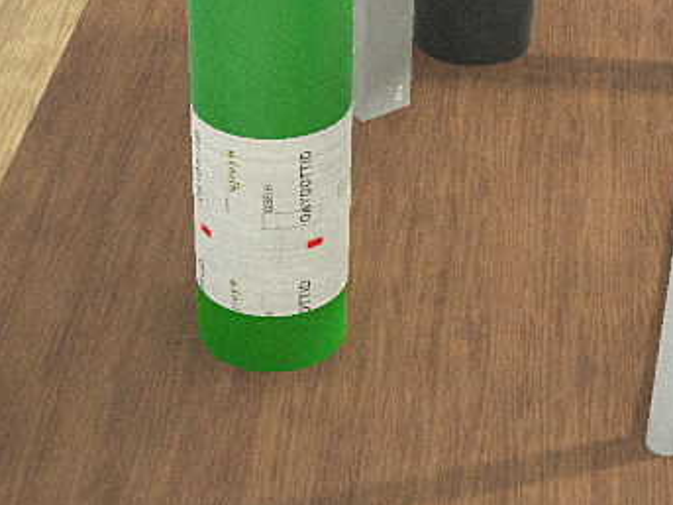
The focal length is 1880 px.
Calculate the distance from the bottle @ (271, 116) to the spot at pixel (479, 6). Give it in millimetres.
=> Estimated: 409 millimeters.
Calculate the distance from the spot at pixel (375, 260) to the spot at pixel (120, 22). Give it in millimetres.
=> Estimated: 367 millimeters.
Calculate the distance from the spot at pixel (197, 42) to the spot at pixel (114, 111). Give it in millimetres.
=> Estimated: 350 millimeters.
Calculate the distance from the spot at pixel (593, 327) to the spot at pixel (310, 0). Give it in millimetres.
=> Estimated: 290 millimeters.
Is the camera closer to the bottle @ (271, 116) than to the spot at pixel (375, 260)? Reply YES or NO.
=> YES
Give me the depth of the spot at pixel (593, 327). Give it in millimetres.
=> Roughly 1121 millimeters.
